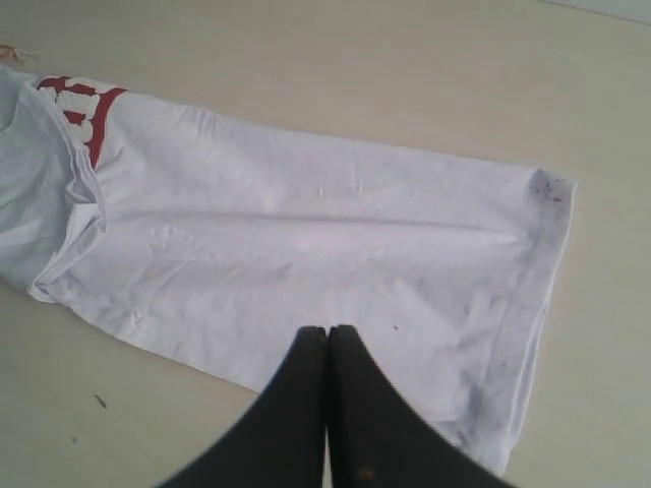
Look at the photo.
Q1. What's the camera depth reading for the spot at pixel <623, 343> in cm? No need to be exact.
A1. It's roughly 35 centimetres from the lens.

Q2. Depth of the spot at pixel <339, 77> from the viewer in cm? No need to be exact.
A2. Approximately 47 centimetres.

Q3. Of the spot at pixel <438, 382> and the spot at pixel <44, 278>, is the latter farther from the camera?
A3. Yes.

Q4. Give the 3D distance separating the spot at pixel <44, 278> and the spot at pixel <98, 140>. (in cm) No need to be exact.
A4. Estimated: 13 centimetres.

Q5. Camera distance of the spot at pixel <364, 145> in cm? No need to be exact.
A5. Approximately 44 centimetres.

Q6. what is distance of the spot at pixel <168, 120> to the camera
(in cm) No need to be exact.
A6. I'd say 47 centimetres.

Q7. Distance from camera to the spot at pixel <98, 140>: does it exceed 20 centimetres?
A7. Yes.

